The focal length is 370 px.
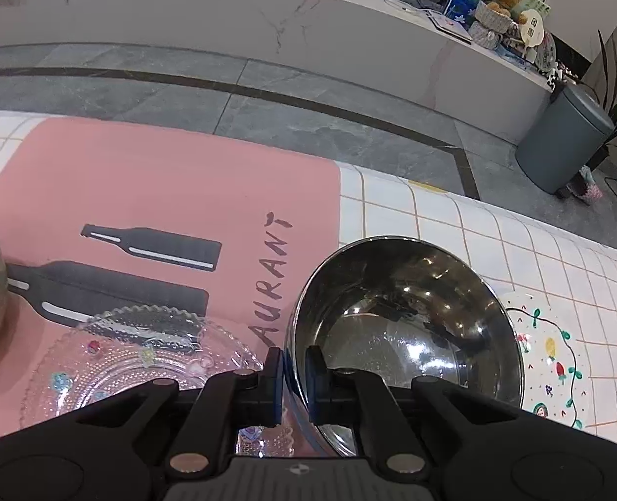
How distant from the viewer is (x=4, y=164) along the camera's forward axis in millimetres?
232

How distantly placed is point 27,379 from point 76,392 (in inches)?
1.37

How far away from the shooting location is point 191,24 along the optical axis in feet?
3.38

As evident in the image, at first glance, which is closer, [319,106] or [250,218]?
[250,218]

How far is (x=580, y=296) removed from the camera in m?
0.32

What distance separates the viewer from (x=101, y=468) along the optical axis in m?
0.05

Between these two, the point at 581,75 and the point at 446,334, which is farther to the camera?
the point at 581,75

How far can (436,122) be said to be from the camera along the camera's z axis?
3.977 feet

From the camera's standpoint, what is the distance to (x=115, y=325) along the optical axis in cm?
19.2

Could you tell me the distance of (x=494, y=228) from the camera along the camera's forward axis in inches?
13.04

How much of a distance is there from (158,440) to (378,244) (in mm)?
140

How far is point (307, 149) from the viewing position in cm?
94.2

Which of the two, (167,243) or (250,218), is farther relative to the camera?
(250,218)

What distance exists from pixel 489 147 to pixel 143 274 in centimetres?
134.8

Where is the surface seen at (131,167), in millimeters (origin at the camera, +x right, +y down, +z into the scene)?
(-138, -67, 262)

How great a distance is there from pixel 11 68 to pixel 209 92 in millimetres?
838

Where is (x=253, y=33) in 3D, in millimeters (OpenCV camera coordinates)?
(-177, -725, 1067)

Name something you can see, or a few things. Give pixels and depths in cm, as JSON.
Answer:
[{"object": "pink placemat", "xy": [178, 194], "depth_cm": 25.9}, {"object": "white checked tablecloth", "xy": [544, 254], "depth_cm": 33.6}]
